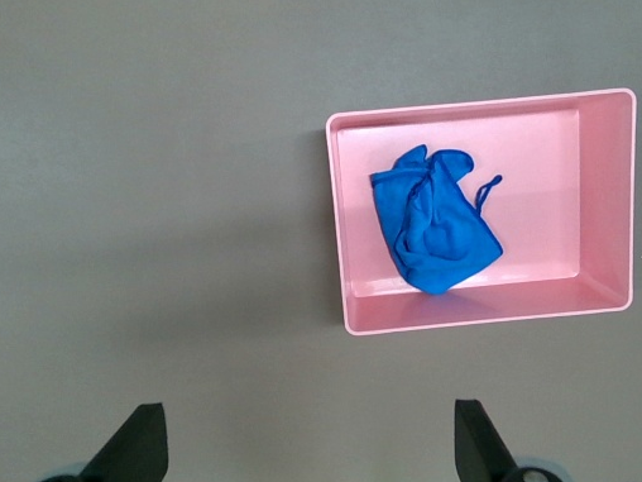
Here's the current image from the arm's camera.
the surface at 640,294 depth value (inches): 24.3
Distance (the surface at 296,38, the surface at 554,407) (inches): 23.1
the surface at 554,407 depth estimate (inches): 25.8
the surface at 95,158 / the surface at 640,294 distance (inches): 28.1
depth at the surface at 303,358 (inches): 25.8
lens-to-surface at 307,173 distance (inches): 23.7
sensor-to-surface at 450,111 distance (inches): 22.3
